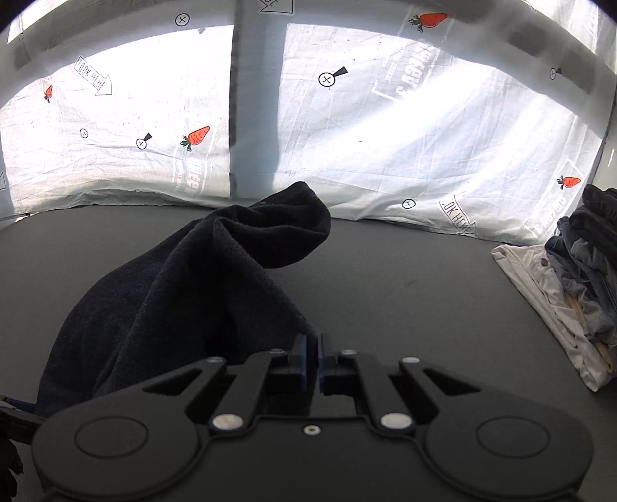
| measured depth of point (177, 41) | 13.7 inches |
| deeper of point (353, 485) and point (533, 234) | point (533, 234) |
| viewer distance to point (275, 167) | 20.5 inches |
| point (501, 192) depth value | 20.9 inches |
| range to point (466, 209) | 22.2 inches |
